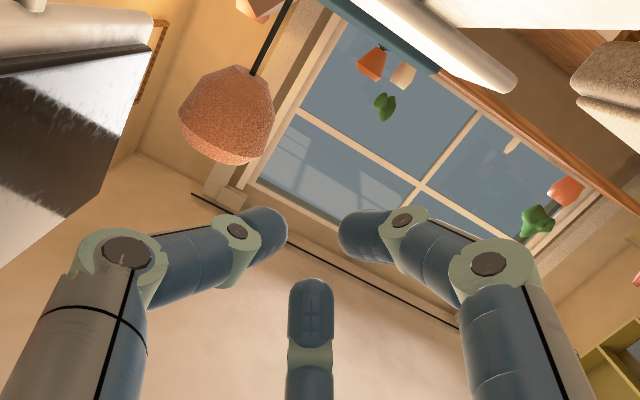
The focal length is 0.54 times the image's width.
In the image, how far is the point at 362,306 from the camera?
11.343 ft

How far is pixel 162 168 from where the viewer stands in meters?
3.456

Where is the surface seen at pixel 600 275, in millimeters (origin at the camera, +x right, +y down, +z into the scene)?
(3212, 865, 4038)

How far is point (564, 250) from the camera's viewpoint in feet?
12.011

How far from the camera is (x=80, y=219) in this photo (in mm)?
2419

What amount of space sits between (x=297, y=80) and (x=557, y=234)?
3258 millimetres

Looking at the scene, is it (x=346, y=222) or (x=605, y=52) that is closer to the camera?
(x=346, y=222)

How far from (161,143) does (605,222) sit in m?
4.704

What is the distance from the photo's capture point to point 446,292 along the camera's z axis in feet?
0.277

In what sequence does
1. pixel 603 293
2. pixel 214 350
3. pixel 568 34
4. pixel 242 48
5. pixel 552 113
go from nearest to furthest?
pixel 214 350 → pixel 568 34 → pixel 242 48 → pixel 552 113 → pixel 603 293

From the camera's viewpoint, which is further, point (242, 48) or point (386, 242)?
point (242, 48)

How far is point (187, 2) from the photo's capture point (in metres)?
2.736

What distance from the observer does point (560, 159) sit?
2736 millimetres

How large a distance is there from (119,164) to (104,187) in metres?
0.407

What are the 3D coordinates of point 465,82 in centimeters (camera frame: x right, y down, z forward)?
(101.7, -82.2, 246.6)

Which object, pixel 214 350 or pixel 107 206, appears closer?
pixel 214 350

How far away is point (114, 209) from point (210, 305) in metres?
1.057

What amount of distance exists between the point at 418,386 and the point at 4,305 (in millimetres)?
2883

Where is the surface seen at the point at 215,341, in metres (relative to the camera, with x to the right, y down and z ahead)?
(-0.664, 0.899, 2.240)

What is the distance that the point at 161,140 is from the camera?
133.74 inches

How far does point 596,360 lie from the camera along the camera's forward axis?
3.535 m

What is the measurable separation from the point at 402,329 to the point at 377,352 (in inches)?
23.42

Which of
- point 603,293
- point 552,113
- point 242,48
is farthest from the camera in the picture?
point 603,293
